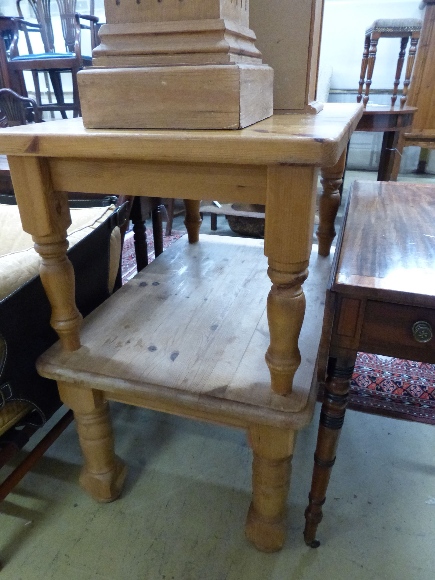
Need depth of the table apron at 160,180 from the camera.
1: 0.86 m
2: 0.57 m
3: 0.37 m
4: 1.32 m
4
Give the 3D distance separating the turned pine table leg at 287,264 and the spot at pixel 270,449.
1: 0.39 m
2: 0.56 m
2
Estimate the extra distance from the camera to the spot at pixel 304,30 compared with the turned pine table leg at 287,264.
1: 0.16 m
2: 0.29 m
2
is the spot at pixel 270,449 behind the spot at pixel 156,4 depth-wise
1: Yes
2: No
1
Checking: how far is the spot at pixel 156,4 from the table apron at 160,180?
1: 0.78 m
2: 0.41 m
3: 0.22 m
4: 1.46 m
2
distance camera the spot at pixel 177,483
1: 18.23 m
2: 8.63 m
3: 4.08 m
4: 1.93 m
4
